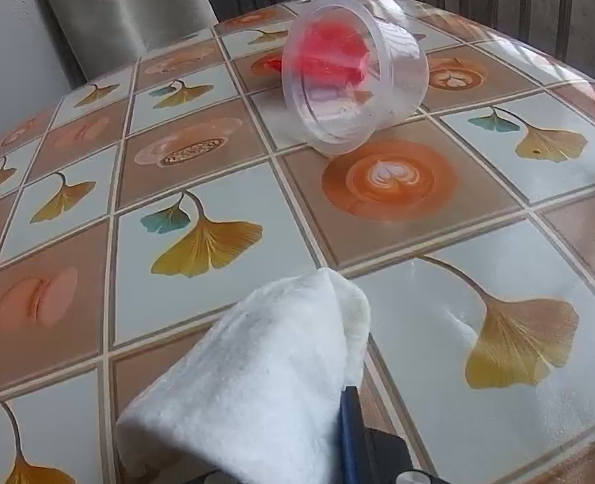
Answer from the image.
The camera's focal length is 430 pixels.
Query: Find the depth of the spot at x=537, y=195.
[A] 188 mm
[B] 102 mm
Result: [A] 188 mm
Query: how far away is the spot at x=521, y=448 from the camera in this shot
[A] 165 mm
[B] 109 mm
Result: [B] 109 mm
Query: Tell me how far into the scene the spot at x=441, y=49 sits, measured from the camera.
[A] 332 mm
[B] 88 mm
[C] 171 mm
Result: [A] 332 mm
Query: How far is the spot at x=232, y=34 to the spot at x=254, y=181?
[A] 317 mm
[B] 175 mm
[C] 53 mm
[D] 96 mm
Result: [A] 317 mm
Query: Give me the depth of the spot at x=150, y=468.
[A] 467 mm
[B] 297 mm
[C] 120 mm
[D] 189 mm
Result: [C] 120 mm
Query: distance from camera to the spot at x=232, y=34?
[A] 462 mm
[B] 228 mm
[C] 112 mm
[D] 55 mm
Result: [A] 462 mm
